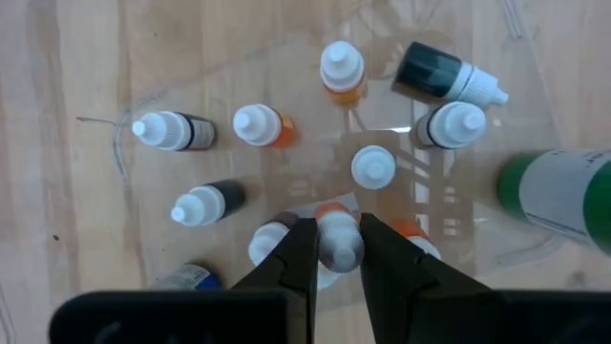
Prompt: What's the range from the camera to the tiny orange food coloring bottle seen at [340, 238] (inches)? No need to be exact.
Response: 3 in

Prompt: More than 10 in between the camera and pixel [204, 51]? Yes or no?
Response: no

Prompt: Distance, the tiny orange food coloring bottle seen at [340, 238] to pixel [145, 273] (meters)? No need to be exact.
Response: 0.15 m

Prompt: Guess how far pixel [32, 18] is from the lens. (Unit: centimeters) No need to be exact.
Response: 19 cm

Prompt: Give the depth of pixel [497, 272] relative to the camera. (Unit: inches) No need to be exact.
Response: 6 in

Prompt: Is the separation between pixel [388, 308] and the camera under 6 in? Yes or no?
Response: yes

